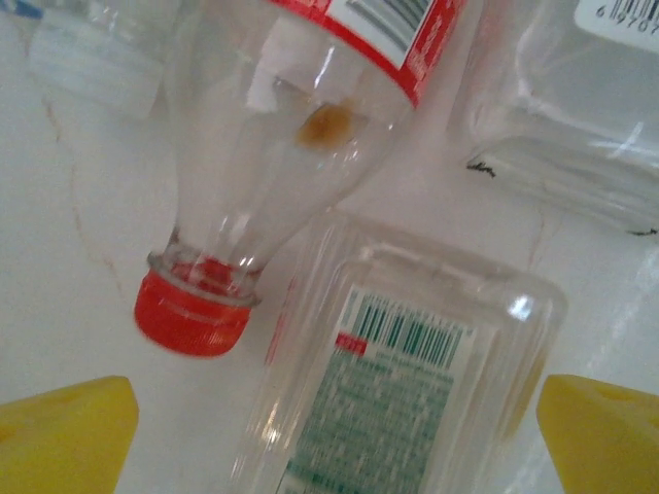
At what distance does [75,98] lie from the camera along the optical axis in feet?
0.487

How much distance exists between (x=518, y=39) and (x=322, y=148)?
1.85 inches

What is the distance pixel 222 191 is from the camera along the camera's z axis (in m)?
0.102

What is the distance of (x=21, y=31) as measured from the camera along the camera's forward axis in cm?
15.0

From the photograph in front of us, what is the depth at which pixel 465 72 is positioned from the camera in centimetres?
12.6

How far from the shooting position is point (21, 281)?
0.511ft

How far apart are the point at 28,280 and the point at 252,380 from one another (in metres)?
0.097

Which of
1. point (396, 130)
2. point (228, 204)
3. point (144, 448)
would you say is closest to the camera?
point (228, 204)

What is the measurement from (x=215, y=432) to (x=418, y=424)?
0.310ft

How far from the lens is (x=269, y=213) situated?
0.109 metres

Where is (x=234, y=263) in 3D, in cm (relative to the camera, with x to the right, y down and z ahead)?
(-2.5, 0.5, 10.8)

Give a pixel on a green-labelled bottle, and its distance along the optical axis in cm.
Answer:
(412,391), 7.9 cm

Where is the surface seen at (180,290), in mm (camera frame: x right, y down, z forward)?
(-36, 11, 98)

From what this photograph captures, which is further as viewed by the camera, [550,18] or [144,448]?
[144,448]

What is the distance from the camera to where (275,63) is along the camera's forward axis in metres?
0.080

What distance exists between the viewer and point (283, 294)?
13.9 centimetres

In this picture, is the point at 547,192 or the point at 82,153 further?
the point at 82,153

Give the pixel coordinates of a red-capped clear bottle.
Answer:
[300, 135]

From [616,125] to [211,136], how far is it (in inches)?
3.35
